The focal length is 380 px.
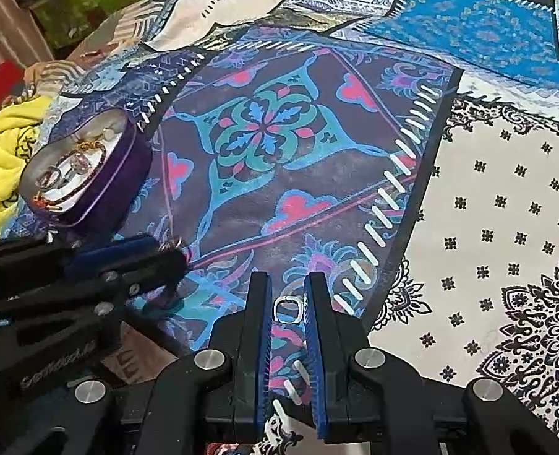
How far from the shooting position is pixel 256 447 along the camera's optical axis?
13.9 cm

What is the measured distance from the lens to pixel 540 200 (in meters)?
0.168

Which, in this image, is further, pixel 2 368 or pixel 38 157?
pixel 38 157

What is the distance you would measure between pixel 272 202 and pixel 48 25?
1.804 metres

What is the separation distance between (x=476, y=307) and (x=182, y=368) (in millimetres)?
143

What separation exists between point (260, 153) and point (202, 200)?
45 millimetres

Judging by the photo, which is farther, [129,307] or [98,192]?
[98,192]

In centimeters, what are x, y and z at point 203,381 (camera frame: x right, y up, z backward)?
(-1.5, -3.2, -7.3)

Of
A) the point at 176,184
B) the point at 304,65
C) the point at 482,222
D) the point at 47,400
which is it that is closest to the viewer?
the point at 47,400

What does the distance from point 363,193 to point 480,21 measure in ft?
1.231

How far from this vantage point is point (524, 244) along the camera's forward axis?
165mm

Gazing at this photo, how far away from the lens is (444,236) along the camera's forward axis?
0.591 ft

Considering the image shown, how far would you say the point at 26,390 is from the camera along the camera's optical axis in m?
0.094

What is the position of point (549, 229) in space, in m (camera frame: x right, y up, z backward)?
(0.139, -0.004, -0.162)

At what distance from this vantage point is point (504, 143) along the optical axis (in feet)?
0.597

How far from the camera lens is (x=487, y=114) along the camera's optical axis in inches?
7.82

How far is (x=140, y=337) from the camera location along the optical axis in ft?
0.594

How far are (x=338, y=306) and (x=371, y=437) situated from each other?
11.6 cm

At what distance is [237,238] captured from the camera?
0.675 ft

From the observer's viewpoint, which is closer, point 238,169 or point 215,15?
point 238,169

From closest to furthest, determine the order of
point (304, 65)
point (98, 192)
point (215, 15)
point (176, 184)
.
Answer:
point (98, 192) < point (176, 184) < point (304, 65) < point (215, 15)

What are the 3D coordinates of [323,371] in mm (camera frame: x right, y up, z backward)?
(9, -30, -76)

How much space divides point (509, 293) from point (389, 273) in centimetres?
6.2
